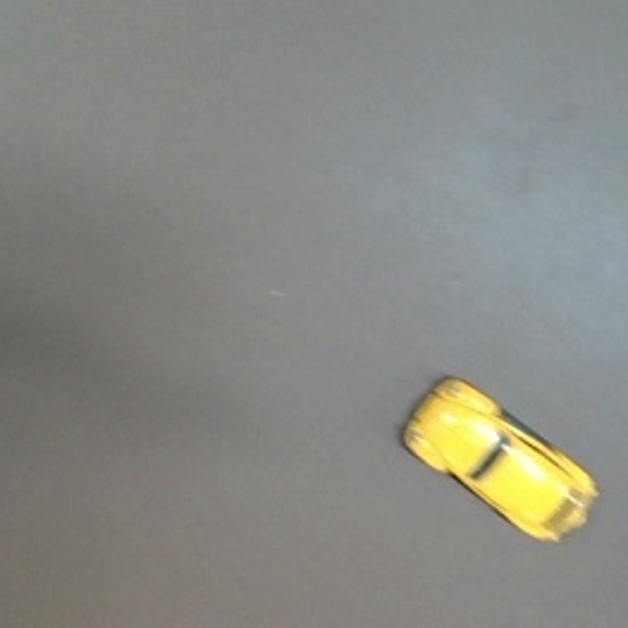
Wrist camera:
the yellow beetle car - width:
4.5 cm
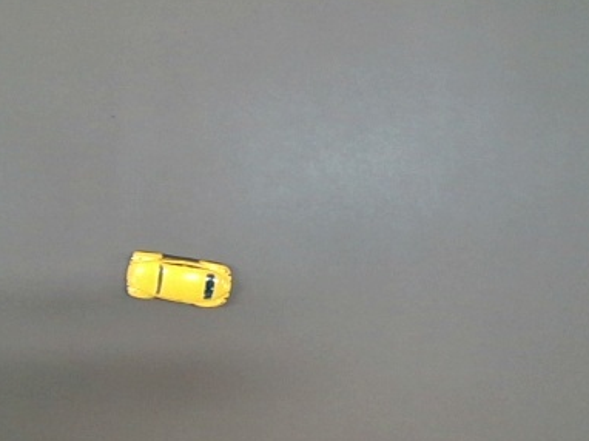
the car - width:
4.3 cm
